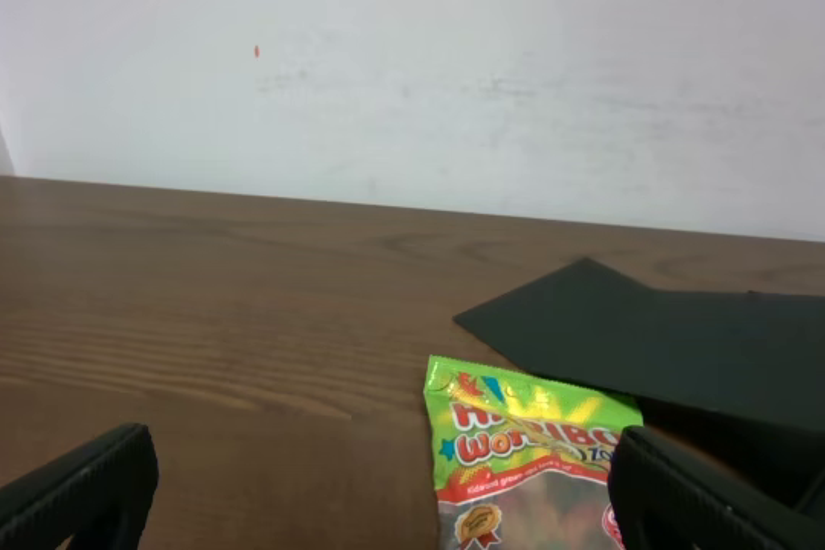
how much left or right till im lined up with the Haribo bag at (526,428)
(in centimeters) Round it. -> 8 cm to the right
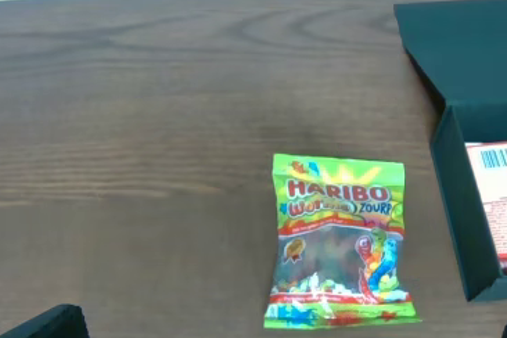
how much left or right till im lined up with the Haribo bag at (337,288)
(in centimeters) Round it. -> 4 cm to the right
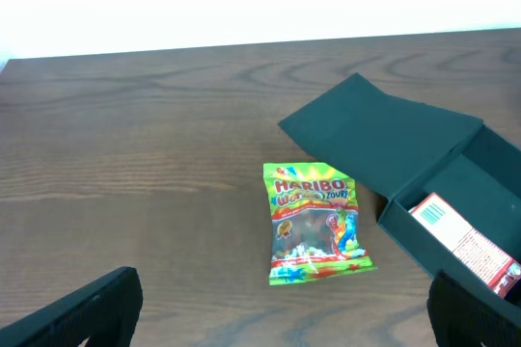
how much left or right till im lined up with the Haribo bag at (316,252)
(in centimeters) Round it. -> 5 cm to the right
